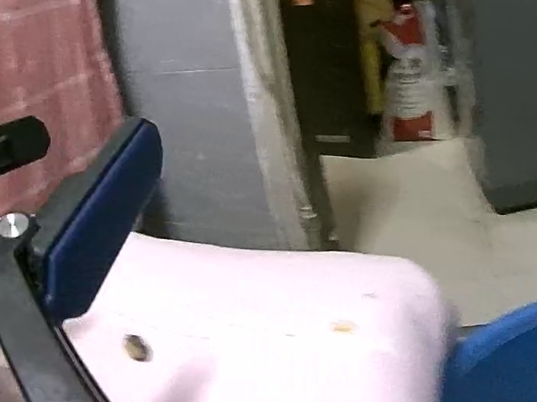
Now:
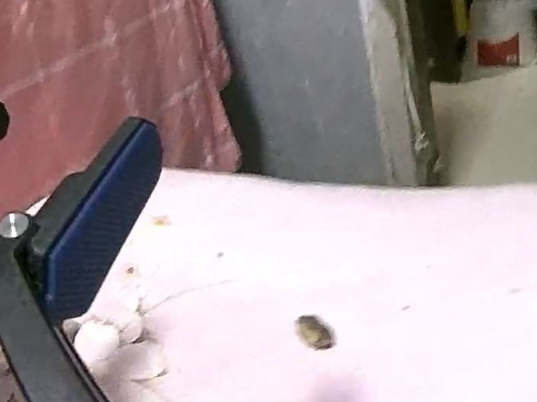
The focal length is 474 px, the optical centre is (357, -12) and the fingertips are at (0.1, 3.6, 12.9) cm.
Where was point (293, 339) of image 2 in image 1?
[123, 352]
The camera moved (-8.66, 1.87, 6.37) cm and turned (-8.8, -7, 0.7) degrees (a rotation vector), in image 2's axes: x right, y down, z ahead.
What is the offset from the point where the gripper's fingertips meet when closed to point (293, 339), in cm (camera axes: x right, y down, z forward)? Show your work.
Match in image 1: (123, 352)
Lens distortion: too large to triangulate
Depth by eye: about 19.5 cm
Right of the camera: about -3.3 cm
Down from the camera: about 18.3 cm
From the fingertips = (right, down, depth) - fingertips = (-3.3, 18.3, 19.5) - (0.1, 3.6, 12.9) = (-3.4, 14.7, 6.6) cm
Between the fingers? no
